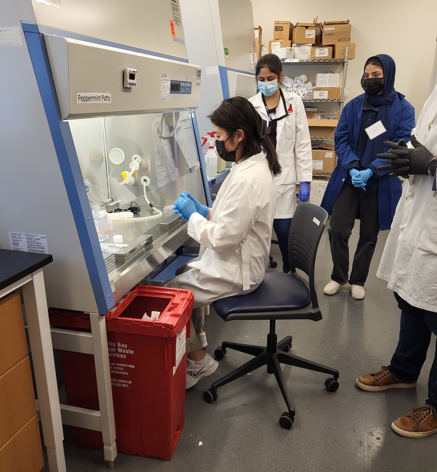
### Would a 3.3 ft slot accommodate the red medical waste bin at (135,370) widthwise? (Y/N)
Y.

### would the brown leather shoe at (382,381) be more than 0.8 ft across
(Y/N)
N.

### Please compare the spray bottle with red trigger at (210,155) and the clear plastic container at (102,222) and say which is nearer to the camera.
The clear plastic container.

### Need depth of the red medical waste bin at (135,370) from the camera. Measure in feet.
About 7.4 ft.

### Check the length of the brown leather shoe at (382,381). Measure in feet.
About 0.9 ft.

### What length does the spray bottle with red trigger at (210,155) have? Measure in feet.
About 0.9 ft.

